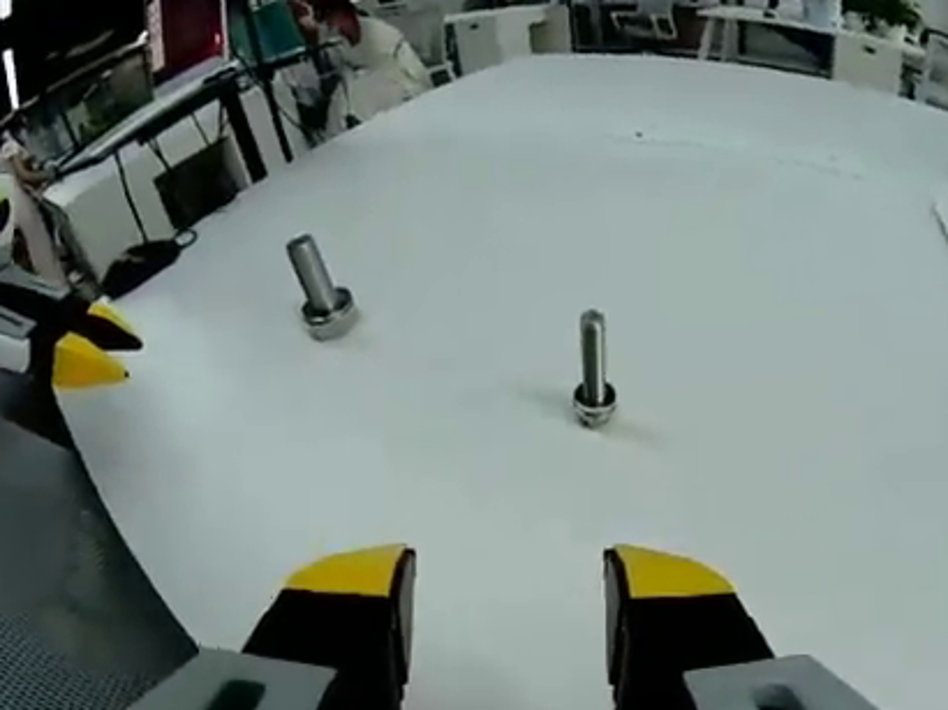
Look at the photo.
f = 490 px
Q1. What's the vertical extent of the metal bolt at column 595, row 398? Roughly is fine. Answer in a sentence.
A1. As it sits, the metal bolt at column 595, row 398 is 2 inches tall.

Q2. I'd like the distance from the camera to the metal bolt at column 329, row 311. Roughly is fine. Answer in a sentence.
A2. The camera is separated from the metal bolt at column 329, row 311 by 12 inches.

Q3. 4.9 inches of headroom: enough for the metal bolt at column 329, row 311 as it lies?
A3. yes

